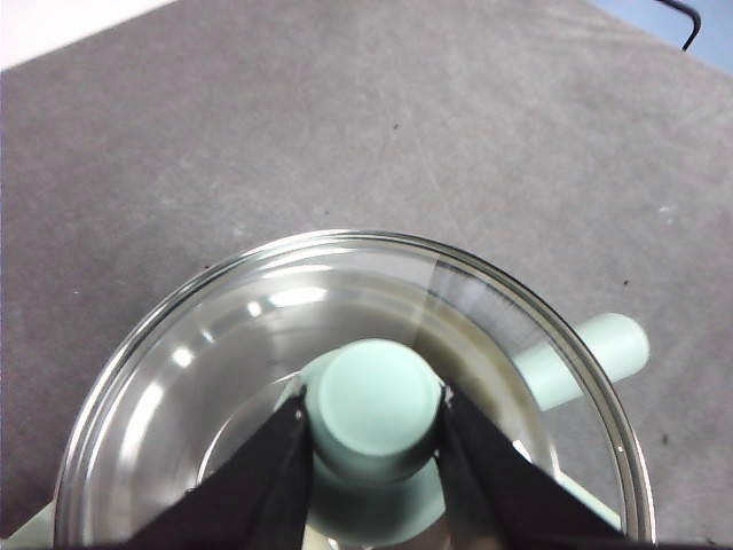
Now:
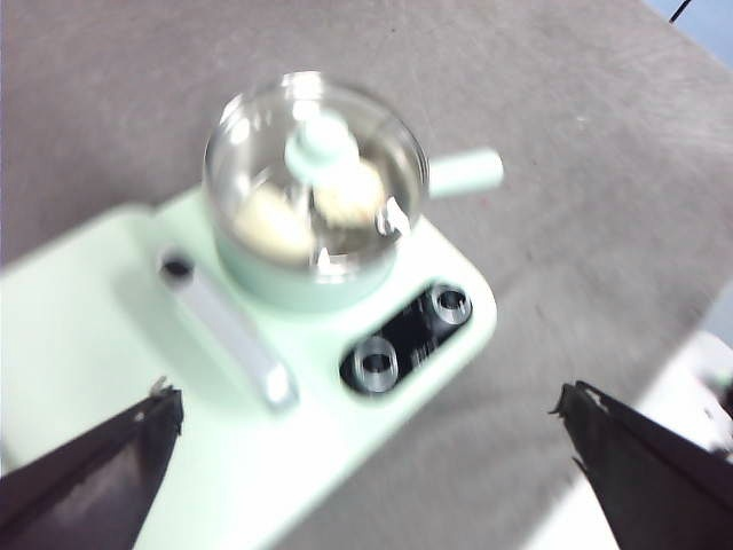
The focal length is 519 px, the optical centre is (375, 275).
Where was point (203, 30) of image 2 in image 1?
[139, 159]
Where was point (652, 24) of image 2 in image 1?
[708, 78]
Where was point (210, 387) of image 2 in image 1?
out of view
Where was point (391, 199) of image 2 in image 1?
hidden
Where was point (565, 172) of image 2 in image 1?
[669, 289]
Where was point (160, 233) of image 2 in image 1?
out of view
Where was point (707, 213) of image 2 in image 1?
out of view
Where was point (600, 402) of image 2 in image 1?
on the gripper
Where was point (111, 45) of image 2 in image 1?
[6, 197]
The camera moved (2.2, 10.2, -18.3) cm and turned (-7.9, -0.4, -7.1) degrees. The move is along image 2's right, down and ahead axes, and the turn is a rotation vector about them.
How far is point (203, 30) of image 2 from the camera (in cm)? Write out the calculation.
In image 1: (139, 159)
Lens distortion: small
Corrected for the turn = (139, 159) rotated by (7.9, 0.4, 7.1) degrees = (154, 52)
Disparity in x = 154 − 203 = -49 px
Pixels from centre = 154 − 375 = -221 px
Depth = (focal length × move right − pixels from centre × move ahead) ÷ disparity = (519 × 2.2 − (-221) × (-18.3)) ÷ (-49) = (1141.8 − 4044.3) ÷ (-49) = -2902.5 ÷ (-49) = 59.2 cm
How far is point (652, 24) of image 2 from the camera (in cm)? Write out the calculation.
In image 1: (708, 78)
Lens distortion: small
Corrected for the turn = (708, 78) rotated by (7.9, 0.4, 7.1) degrees = (761, 37)
Disparity in x = 761 − 652 = 109 px
Pixels from centre = 761 − 375 = 386 px
Depth = (focal length × move right − pixels from centre × move ahead) ÷ disparity = (519 × 2.2 − 386 × (-18.3)) ÷ 109 = (1141.8 − (-7063.8)) ÷ 109 = 8205.6 ÷ 109 = 75.3 cm
